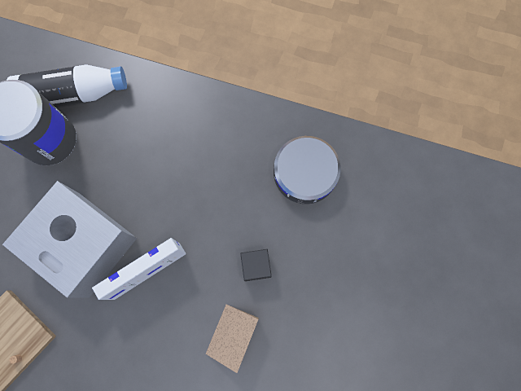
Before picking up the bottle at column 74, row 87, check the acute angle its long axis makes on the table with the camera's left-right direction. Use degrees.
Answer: Around 10°
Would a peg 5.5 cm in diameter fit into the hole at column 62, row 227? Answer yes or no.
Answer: No
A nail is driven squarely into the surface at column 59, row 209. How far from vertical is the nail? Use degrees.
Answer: Around 0°
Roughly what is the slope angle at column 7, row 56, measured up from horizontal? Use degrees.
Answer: Around 0°
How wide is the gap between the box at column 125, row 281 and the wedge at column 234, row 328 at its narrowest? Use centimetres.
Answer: Around 8.2 cm
